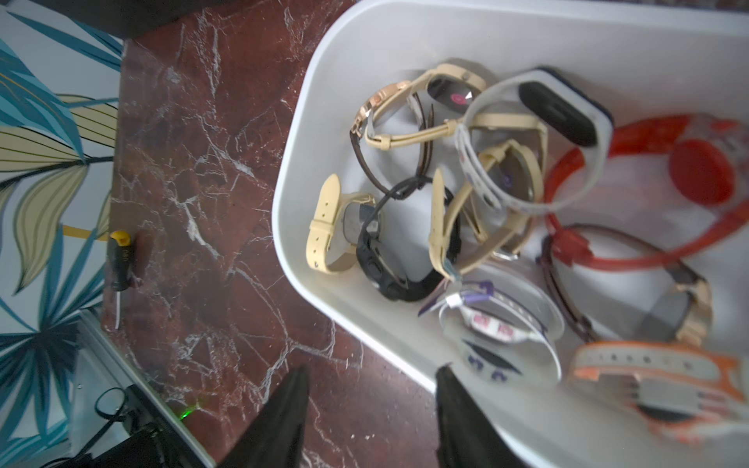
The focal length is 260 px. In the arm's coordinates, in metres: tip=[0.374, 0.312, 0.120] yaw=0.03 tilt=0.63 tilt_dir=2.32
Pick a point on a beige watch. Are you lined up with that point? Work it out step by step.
Beige watch: pixel (334, 200)
Going straight down, the gripper lands at: (423, 315)
Error right in the picture ≈ -0.049 m
Error up in the picture ≈ 0.067 m
Picture right, in the arm's axes = (cos(yaw), sin(yaw)) = (cos(0.03), sin(0.03)) = (1.000, 0.030)
Picture up, in the arm's axes = (-sin(yaw), cos(yaw)) = (-0.030, 1.000)
Move = error right · picture right + error up · picture up = -0.049 · (1.000, 0.030) + 0.067 · (-0.030, 1.000) = (-0.051, 0.066) m
Goal = tip + move = (0.374, 0.312) + (-0.051, 0.066) = (0.323, 0.378) m
Length of the move = √((-0.051)² + 0.066²) = 0.083 m
Lined up (within 0.02 m)? 0.083 ≥ 0.02, so no
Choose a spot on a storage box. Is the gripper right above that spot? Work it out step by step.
Storage box: pixel (654, 61)
Going straight down, the gripper lands at: (423, 315)
Error right in the picture ≈ 0.094 m
Error up in the picture ≈ 0.111 m
Picture right, in the arm's axes = (cos(yaw), sin(yaw)) = (cos(0.03), sin(0.03)) = (1.000, 0.030)
Picture up, in the arm's axes = (-sin(yaw), cos(yaw)) = (-0.030, 1.000)
Move = error right · picture right + error up · picture up = 0.094 · (1.000, 0.030) + 0.111 · (-0.030, 1.000) = (0.091, 0.114) m
Goal = tip + move = (0.374, 0.312) + (0.091, 0.114) = (0.465, 0.426) m
Length of the move = √(0.091² + 0.114²) = 0.146 m
Lined up (within 0.02 m)? 0.146 ≥ 0.02, so no
